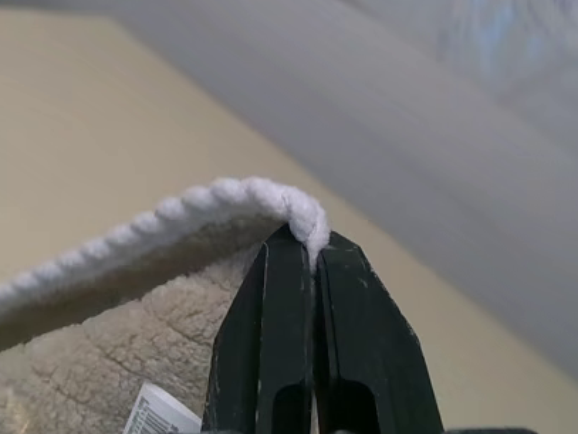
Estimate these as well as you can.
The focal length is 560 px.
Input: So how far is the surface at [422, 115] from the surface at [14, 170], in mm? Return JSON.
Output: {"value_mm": 873}
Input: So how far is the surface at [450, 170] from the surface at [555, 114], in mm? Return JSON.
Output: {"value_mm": 223}
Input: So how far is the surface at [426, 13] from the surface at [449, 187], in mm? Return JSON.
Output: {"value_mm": 364}
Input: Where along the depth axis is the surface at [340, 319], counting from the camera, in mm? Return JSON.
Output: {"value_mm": 91}
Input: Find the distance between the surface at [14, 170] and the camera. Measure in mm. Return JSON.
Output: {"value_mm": 541}
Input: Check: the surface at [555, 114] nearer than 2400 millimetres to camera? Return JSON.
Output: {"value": true}
